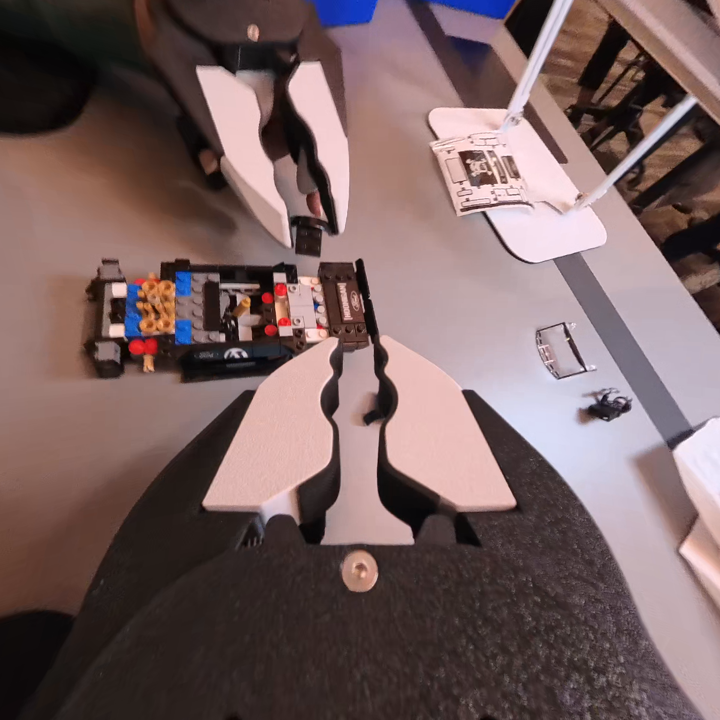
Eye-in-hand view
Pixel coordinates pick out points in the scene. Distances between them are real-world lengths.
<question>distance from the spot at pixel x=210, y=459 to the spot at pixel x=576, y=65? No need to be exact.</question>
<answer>379 centimetres</answer>
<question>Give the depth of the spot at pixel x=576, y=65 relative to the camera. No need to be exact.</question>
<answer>242 centimetres</answer>
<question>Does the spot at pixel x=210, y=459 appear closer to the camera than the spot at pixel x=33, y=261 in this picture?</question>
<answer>yes</answer>
